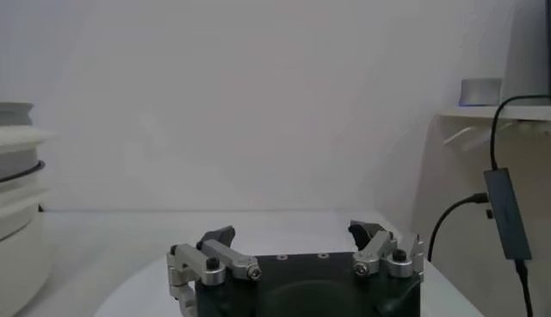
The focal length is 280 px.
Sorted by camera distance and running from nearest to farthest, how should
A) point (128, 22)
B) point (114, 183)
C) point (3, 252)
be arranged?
1. point (3, 252)
2. point (128, 22)
3. point (114, 183)

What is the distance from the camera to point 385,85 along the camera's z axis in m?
0.577

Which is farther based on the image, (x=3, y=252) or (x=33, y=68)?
(x=33, y=68)

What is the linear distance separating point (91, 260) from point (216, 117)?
1.059ft

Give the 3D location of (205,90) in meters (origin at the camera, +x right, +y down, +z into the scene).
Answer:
(-0.144, -0.146, 0.562)

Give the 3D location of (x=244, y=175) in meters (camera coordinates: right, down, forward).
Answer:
(-0.072, 0.024, 0.604)

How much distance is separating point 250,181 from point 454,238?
0.465 m

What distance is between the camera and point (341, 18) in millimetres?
544

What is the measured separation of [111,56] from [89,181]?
0.259m

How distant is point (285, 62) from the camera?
0.557 metres

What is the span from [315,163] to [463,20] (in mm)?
407

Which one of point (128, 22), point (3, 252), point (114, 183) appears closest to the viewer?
point (3, 252)

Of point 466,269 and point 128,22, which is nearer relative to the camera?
point 128,22

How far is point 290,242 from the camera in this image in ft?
1.543

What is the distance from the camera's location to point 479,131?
0.512 meters

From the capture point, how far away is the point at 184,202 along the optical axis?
2.002ft

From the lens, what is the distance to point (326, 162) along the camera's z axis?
607 mm

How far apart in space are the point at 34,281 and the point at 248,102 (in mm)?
420

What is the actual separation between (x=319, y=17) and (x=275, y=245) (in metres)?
0.429

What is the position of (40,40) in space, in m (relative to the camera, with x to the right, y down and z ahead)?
(-0.447, -0.232, 0.529)

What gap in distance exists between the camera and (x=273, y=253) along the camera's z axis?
43.2 centimetres

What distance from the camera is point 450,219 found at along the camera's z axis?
0.616 m

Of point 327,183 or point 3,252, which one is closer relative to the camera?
point 3,252
